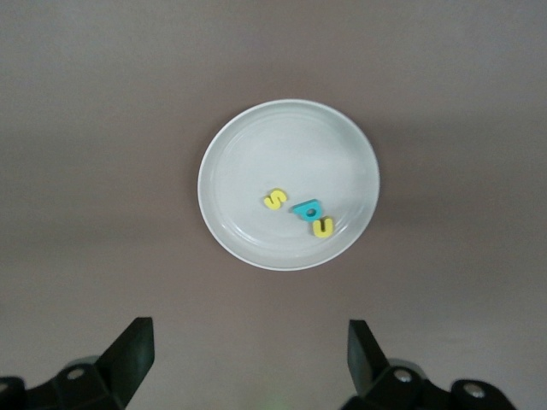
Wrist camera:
**Question:** Vertical offset of the yellow letter at (276, 198) w.r.t. gripper axis, tool frame.
**Answer:** Estimate: 4.3 centimeters up.

**Question:** The yellow letter at (276, 198) left of the gripper? True or false?
**Answer:** False.

**Question:** What's the camera depth reading for the yellow letter at (276, 198)?
**Answer:** It's about 38.0 centimeters away.

